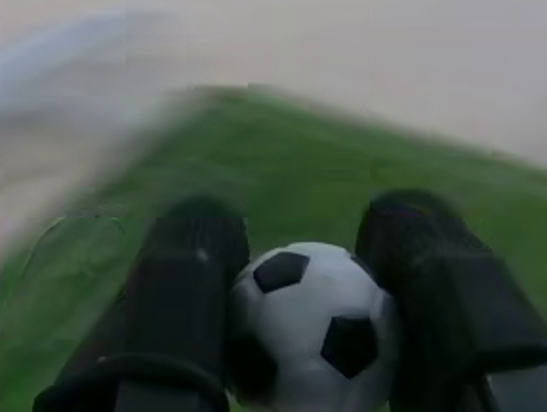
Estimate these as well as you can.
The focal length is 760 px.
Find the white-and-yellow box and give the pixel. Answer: not in view
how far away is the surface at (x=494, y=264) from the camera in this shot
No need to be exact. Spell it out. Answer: eight centimetres
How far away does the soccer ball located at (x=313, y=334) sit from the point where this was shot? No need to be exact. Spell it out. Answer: eight centimetres
